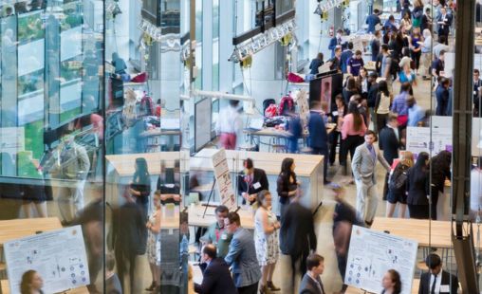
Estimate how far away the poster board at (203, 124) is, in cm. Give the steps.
Edges: (203, 98), (203, 147)
Real size ≈ 34.4 cm
Size in the image = 147 − 98 = 49 px
Focal length ≈ 1510 px
Depth = focal length × real size ÷ size in the image = 1510 × 34.4 ÷ 49 = 1060.1 cm
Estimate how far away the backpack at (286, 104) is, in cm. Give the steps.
Edges: (286, 95), (286, 115)
Real size ≈ 16.0 cm
Size in the image = 115 − 95 = 20 px
Depth = focal length × real size ÷ size in the image = 1510 × 16.0 ÷ 20 = 1208.0 cm
